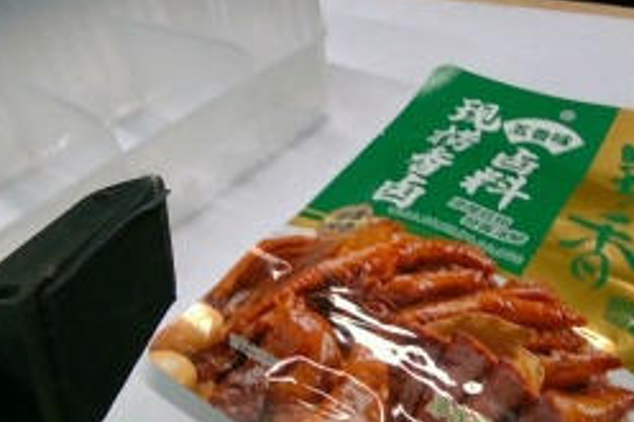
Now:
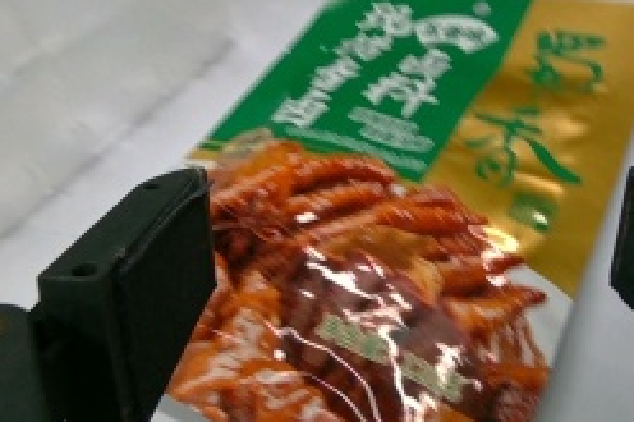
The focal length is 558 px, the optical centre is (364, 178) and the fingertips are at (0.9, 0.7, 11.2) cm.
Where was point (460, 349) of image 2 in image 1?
out of view
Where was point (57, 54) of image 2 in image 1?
[186, 116]
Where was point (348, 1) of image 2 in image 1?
[439, 93]
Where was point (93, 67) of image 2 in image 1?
[211, 130]
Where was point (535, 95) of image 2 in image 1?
[624, 204]
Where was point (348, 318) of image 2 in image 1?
[457, 399]
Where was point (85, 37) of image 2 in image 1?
[211, 102]
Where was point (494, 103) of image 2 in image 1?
[585, 207]
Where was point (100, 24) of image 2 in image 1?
[226, 92]
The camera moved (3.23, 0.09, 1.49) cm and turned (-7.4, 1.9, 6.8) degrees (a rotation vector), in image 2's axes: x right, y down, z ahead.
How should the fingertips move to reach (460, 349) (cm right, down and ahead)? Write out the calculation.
In image 1: out of view, so can't triangulate
Depth by eye ≈ 14.8 cm
Right of the camera = (x - centre x) * depth / focal length = (460 - 364) * 14.8 / 558 = 2.5 cm
Down from the camera = (y - centre y) * depth / focal length = (349 - 178) * 14.8 / 558 = 4.5 cm
From the fingertips = (right, down, depth) - fingertips = (2.5, 4.5, 14.8) - (0.9, 0.7, 11.2) = (1.6, 3.8, 3.6) cm
Between the fingers? no
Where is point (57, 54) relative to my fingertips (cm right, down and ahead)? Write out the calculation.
In image 1: (186, 116)
Lens distortion: small
With the camera's turn undone = (186, 116) rotated by (7.4, -1.9, -6.8) degrees = (151, 64)
Shift in x = 151 - 57 = 94 px
Pixels from centre = 151 - 364 = -213 px
Depth = (focal length * move right - pixels from centre * move ahead) / shift = (558 * 3.23 - (-213) * 1.49) / 94 = (1802.34 - (-317.37)) / 94 = 2119.71 / 94 = 22.6 cm
Right of the camera ≈ -12.6 cm
Down from the camera ≈ -5.1 cm
From the fingertips = (right, down, depth) - fingertips = (-12.6, -5.1, 22.6) - (0.9, 0.7, 11.2) = (-13.5, -5.8, 11.4) cm
Between the fingers? no
